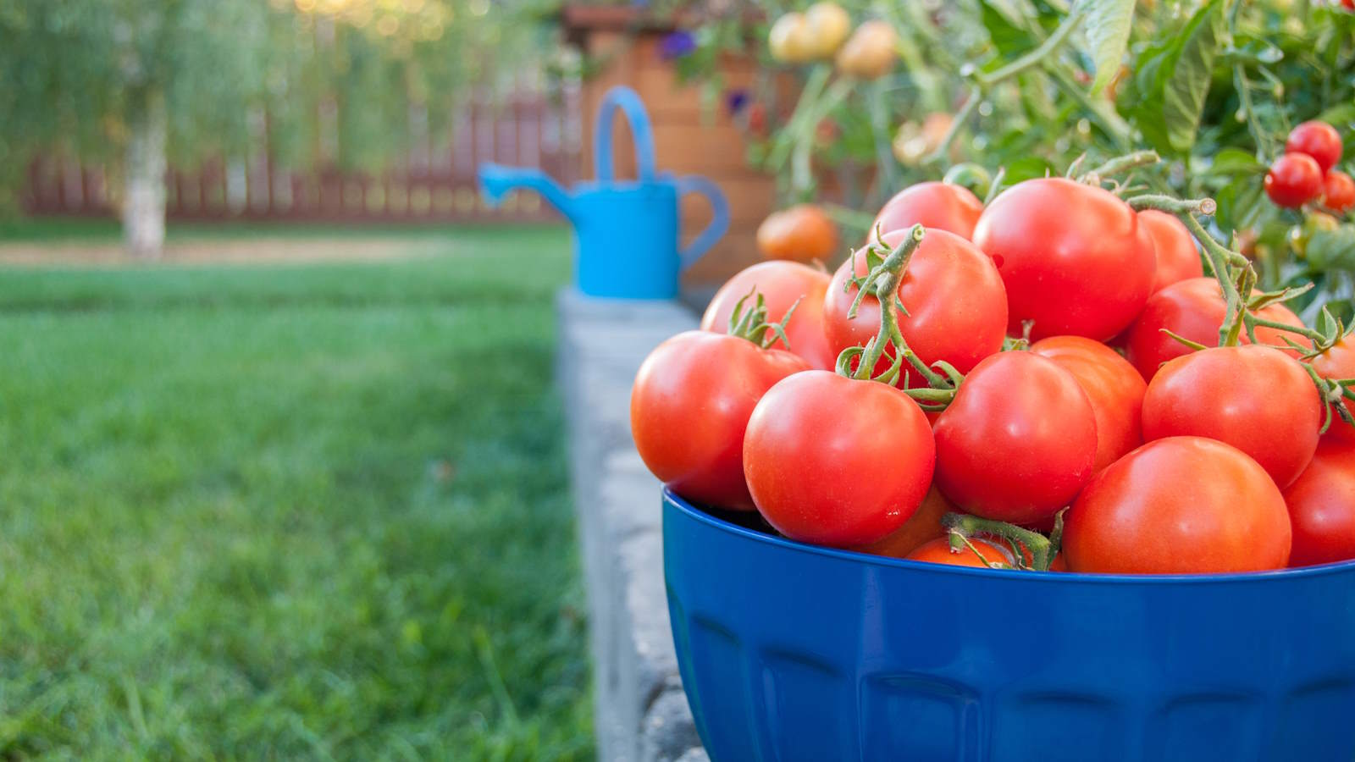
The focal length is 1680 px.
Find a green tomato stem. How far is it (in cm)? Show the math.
Location: (1007, 534)
Opposite edges: (943, 516), (1053, 554)
Apparent span = sqrt((1053 - 943)^2 + (554 - 516)^2) = 116 px
True span: about 3.8 cm
Distance = focal length * true span / apparent span = 1680 * 3.8 / 116 = 55.0 cm
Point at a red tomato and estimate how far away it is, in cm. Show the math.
Location: (1178, 513)
Opposite edges: (1064, 523), (1284, 507)
Apparent span = sqrt((1284 - 1064)^2 + (523 - 507)^2) = 221 px
True span: about 7.1 cm
Distance = focal length * true span / apparent span = 1680 * 7.1 / 221 = 54.0 cm
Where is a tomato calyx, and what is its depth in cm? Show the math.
Location: (891, 331)
Opposite edges: (877, 231), (923, 408)
Apparent span = sqrt((923 - 877)^2 + (408 - 231)^2) = 183 px
True span: about 6.0 cm
Distance = focal length * true span / apparent span = 1680 * 6.0 / 183 = 55.1 cm
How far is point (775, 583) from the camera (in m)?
0.550
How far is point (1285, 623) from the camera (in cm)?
52.8
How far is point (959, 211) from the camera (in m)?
0.610
